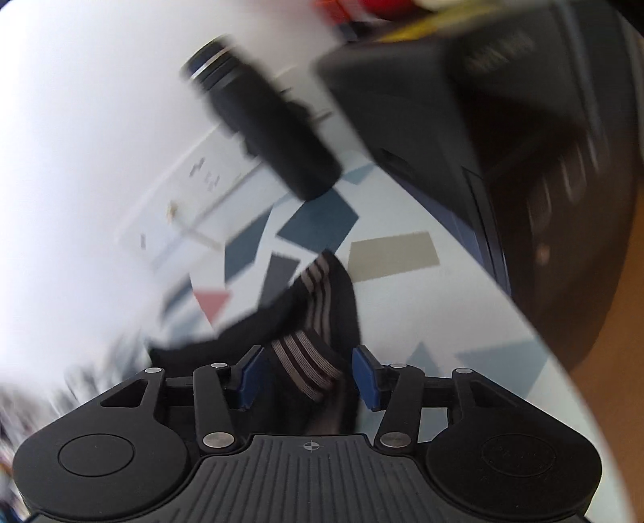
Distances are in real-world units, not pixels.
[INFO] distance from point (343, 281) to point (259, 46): 36.4 cm
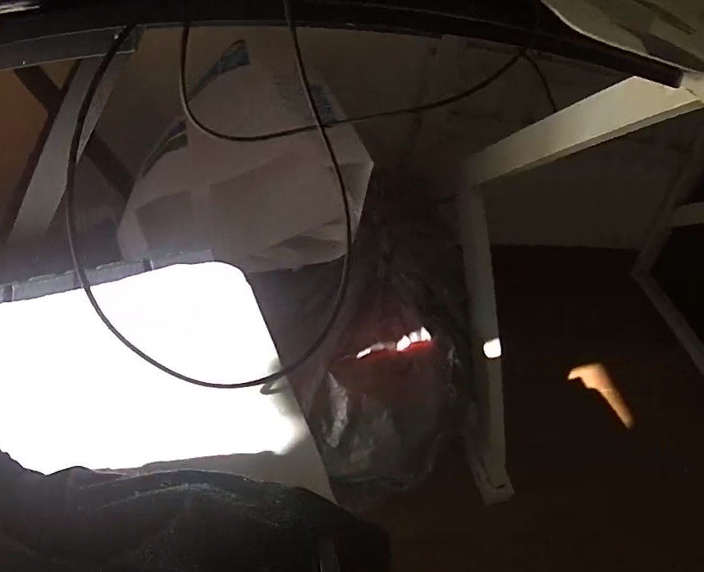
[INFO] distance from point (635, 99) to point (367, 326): 46.6 cm
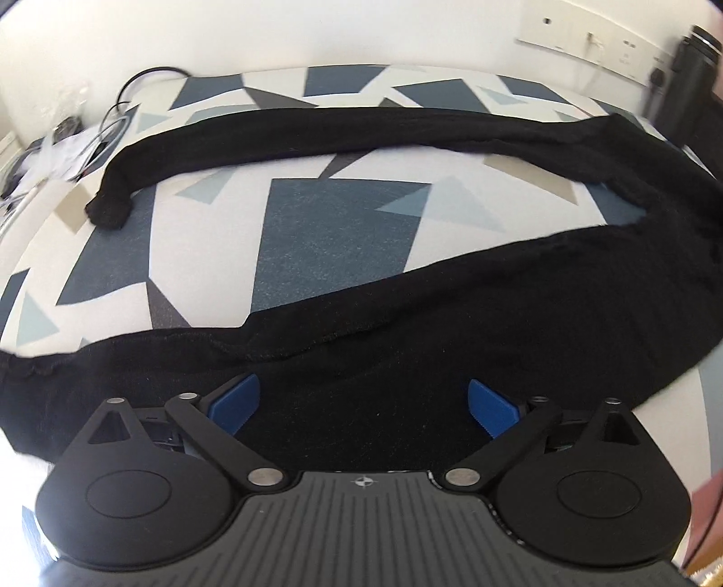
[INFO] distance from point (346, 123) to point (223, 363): 22.2 cm
